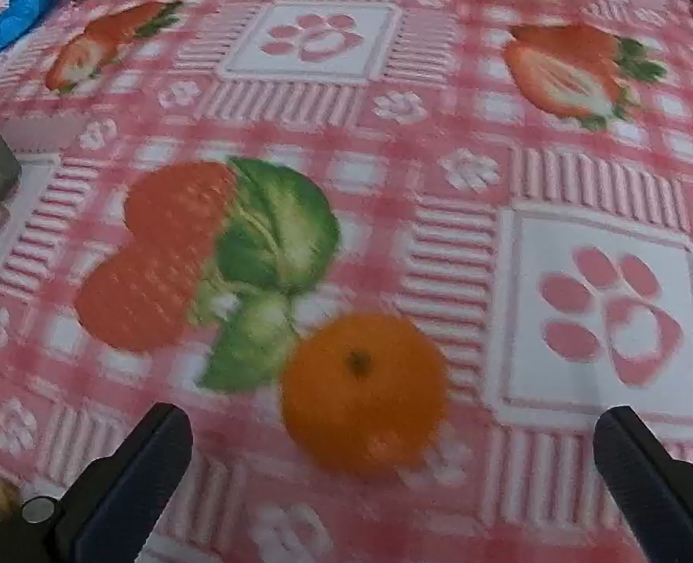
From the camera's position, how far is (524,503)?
104 millimetres

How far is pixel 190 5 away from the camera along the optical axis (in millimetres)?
236

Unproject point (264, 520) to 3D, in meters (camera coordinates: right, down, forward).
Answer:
(-0.021, 0.059, 0.109)

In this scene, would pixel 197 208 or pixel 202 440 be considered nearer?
pixel 202 440

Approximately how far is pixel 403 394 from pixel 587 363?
5.9 cm

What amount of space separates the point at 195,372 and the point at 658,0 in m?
0.318

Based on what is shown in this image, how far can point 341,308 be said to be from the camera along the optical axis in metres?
0.136

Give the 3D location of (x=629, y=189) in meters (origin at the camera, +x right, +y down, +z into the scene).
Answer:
(0.098, -0.032, 0.147)

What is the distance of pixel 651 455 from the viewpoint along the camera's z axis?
7.7 centimetres

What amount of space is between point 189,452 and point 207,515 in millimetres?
18

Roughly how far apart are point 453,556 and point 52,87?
279 mm

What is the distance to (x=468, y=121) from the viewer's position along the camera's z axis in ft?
0.550

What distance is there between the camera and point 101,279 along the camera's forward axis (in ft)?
0.490

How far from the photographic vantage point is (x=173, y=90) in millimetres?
195

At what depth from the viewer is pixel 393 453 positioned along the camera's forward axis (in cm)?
9.6

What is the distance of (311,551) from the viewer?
10.4 cm

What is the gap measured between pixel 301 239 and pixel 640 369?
0.108 m

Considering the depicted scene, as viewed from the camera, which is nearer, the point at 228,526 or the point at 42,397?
the point at 228,526

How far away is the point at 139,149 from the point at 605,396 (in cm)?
18.6

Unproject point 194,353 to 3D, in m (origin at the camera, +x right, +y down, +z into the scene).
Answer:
(-0.044, 0.021, 0.133)

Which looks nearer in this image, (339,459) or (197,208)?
(339,459)

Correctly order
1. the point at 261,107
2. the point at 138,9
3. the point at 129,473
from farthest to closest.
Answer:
1. the point at 138,9
2. the point at 261,107
3. the point at 129,473

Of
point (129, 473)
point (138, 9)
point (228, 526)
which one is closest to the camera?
point (129, 473)
